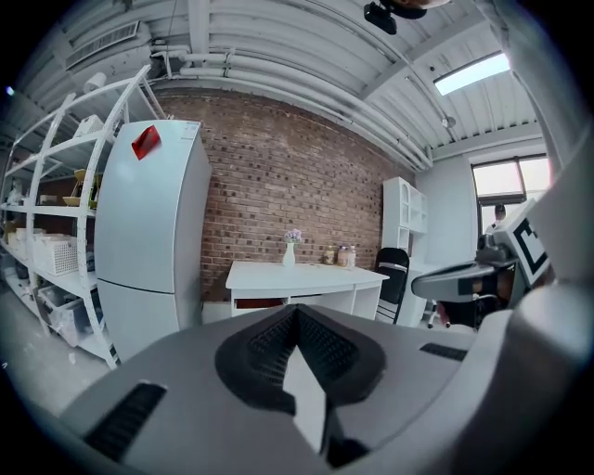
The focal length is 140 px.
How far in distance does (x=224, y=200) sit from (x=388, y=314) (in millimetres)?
2185

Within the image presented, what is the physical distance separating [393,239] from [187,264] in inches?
80.54

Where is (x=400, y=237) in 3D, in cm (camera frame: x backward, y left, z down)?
(-153.5, -132.6, 1.0)

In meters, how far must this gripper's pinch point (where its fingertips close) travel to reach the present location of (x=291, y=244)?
1.037

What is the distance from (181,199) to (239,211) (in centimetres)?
62.6

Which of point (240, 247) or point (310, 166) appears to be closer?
point (240, 247)

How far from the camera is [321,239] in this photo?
1447 mm

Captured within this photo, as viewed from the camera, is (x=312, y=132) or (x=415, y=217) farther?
(x=415, y=217)

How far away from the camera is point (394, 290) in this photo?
1.327m

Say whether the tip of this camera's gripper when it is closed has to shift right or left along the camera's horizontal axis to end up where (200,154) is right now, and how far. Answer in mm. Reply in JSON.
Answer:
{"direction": "left", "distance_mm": 557}

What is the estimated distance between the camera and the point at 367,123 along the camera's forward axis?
135.8 cm

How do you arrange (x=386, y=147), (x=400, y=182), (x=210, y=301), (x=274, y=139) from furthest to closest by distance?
(x=386, y=147) → (x=400, y=182) → (x=274, y=139) → (x=210, y=301)

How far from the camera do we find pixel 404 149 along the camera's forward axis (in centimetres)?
163.0

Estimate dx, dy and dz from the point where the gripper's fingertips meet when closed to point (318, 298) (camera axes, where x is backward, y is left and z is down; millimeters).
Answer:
(-1180, -216, 553)

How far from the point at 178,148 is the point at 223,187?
624mm

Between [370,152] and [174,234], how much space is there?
2373 mm

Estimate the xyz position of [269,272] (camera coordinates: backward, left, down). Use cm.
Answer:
(-93.9, 18.1, 24.9)

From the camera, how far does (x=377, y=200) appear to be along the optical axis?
176.4 cm

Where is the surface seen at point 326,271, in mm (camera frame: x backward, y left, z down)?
(-1130, -253, 293)

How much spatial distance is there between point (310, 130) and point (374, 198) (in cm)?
120.7

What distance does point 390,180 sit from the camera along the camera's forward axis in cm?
162.1

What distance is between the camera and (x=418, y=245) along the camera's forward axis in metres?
1.945

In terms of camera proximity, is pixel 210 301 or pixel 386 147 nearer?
pixel 210 301

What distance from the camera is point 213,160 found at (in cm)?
104.0

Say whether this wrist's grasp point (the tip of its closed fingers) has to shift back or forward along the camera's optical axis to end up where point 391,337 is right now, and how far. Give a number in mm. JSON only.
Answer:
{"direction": "back", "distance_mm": 59}

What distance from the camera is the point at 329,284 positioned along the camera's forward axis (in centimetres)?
80.4

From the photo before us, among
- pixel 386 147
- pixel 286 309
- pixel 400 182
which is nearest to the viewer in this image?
pixel 286 309
